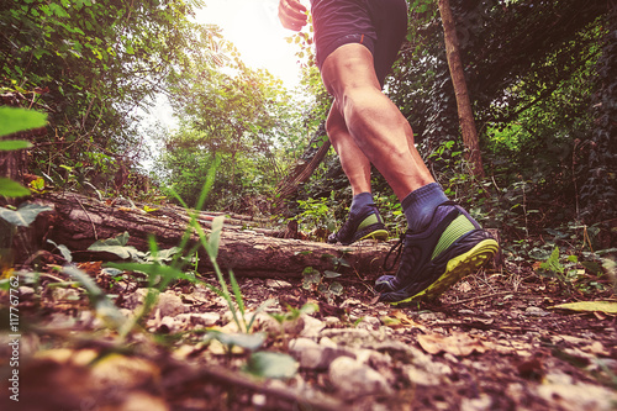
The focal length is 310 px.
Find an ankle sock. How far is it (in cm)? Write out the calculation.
Pixel: (422, 205)
Edge pixels: (407, 225), (438, 184)
Apparent size = sqrt((438 - 407)**2 + (225 - 184)**2) = 51 px
Physical size ~ 11.3 cm
Distance from the camera = focal length * physical size / apparent size = 310 * 11.3 / 51 = 68.7 cm
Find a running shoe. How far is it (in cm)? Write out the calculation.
Pixel: (437, 256)
Edge pixels: (380, 298), (479, 225)
Apparent size = sqrt((479 - 380)**2 + (298 - 225)**2) = 123 px
Physical size ~ 26.1 cm
Distance from the camera = focal length * physical size / apparent size = 310 * 26.1 / 123 = 65.8 cm
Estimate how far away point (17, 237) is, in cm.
54.5
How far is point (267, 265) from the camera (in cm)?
81.3
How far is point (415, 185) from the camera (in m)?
0.70
